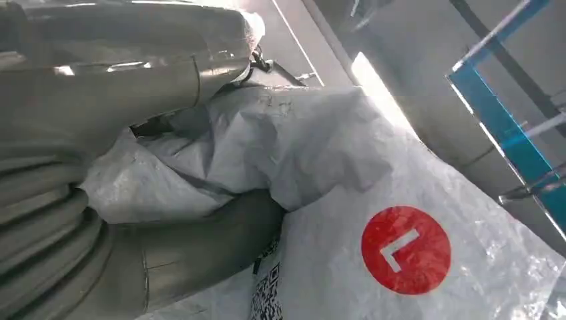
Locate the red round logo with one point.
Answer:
(406, 250)

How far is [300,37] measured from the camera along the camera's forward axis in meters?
3.063

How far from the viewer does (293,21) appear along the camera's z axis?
3.122m

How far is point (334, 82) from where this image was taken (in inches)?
115.06

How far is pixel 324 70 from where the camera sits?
2.956 meters

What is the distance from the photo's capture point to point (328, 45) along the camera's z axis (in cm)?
307.2

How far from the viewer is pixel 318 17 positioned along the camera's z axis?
3.073 m

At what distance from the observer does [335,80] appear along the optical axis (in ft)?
9.621
